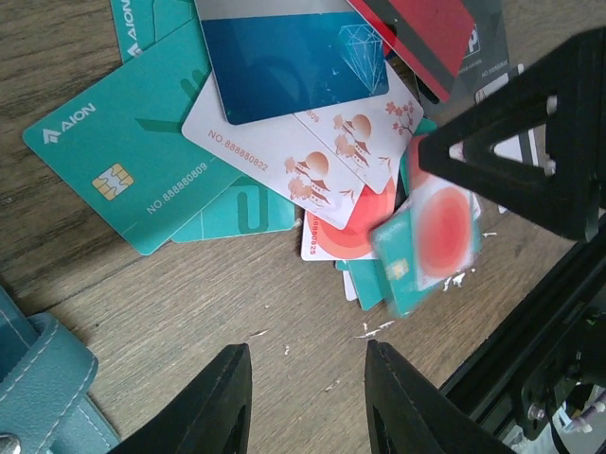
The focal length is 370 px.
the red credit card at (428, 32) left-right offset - Right: 2.4in.
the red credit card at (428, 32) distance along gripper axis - 5.6in.
